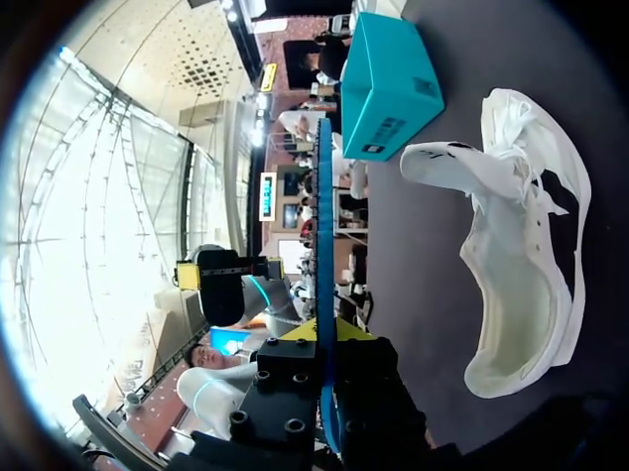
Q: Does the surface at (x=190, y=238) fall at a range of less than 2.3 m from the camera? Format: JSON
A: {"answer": false}
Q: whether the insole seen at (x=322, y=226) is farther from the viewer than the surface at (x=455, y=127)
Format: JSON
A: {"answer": false}
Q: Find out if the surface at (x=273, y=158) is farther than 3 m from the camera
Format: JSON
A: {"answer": true}
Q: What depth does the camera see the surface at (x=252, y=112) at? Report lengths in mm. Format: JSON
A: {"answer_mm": 5607}
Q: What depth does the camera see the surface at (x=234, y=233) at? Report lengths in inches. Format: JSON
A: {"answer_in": 246.3}
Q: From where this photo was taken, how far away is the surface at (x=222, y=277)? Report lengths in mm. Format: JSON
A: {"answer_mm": 264}
